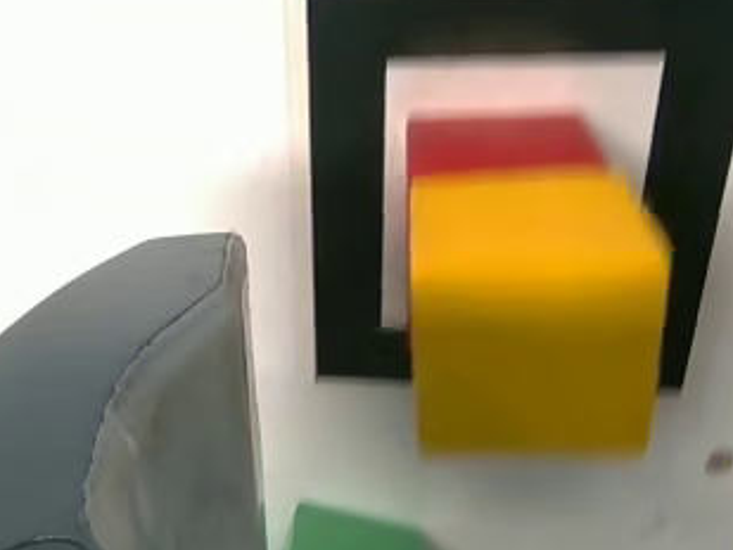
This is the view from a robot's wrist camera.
Relative to the camera, the point at (518, 288) sits at a depth of 16.1 cm.
The z-distance from the camera to the point at (542, 224) is 17.2 cm.
From the point at (539, 361) to the point at (525, 378) it is 0.4 cm.
Relative to the camera, the point at (525, 378) sits at a depth of 16.8 cm.
The range from the camera to the point at (399, 150) is 23.0 cm.
From the look of it, the point at (539, 361) is 16.7 cm from the camera.
Going straight from the point at (323, 5) to the point at (518, 288) covers 9.0 cm.
Taking depth into account, the point at (399, 150) and the point at (542, 224) are 6.6 cm apart.
